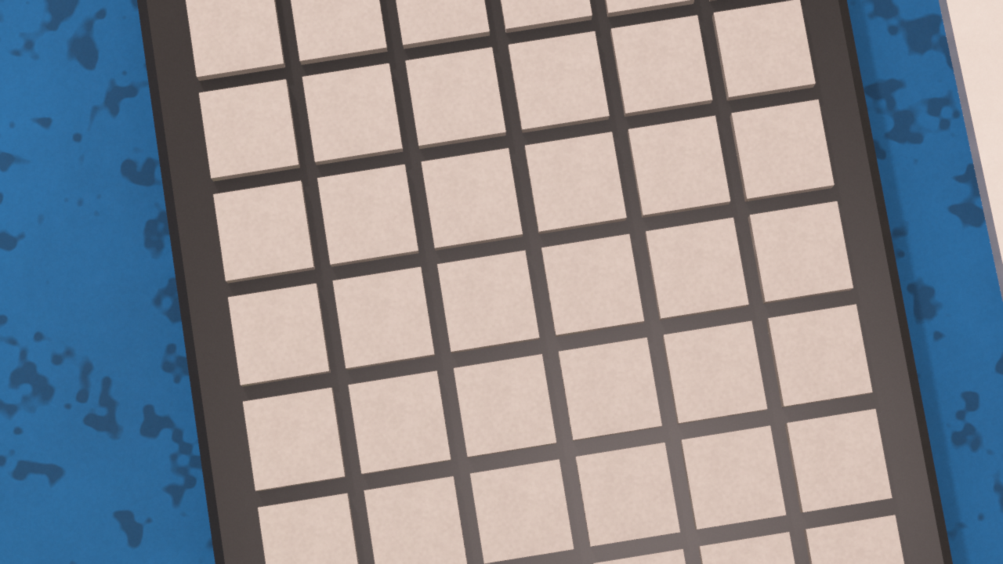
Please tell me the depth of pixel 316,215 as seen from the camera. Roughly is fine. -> Pixel 316,215 sits 38 cm from the camera.
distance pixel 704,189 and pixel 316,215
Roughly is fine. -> The direct distance between pixel 704,189 and pixel 316,215 works out to 7 cm.
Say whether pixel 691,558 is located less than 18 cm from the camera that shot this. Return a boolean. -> False
